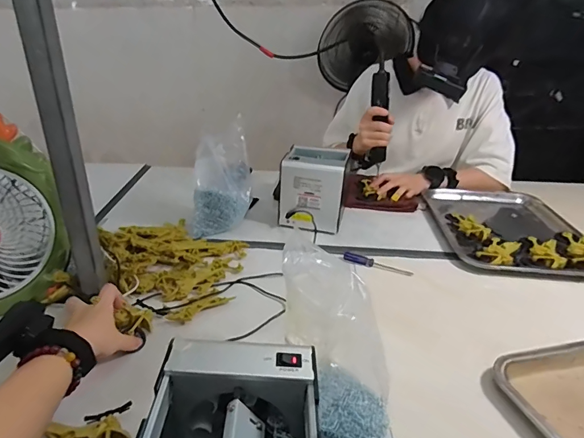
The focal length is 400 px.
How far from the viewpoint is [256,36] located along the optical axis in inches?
72.27

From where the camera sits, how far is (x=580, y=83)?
71.46 inches

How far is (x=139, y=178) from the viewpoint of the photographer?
1007mm

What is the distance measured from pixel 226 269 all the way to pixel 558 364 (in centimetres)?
47.1

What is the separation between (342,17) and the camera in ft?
5.826

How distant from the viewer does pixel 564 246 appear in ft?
2.529

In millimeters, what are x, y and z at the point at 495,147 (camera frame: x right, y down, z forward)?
(490, -173, 1029)

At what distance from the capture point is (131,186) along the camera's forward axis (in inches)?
38.01

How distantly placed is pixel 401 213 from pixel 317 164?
260 millimetres

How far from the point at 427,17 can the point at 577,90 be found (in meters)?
1.328

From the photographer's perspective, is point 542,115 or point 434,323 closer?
point 434,323

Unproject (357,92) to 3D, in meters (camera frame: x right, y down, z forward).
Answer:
(0.169, -0.332, 1.073)

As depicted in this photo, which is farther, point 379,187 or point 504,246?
point 379,187

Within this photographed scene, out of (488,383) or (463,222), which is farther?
(463,222)

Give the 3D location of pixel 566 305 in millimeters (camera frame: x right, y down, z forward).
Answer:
(403, 128, 634)

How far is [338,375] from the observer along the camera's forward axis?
0.473 m

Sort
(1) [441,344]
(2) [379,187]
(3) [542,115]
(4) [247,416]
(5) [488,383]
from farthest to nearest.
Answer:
(3) [542,115], (2) [379,187], (1) [441,344], (5) [488,383], (4) [247,416]

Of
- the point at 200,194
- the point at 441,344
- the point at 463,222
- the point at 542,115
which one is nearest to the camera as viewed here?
the point at 441,344

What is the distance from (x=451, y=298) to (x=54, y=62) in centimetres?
64.7

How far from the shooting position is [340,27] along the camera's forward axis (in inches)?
70.58

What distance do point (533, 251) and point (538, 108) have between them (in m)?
1.382

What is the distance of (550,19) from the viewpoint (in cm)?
172.3

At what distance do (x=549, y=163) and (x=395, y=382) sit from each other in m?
1.762
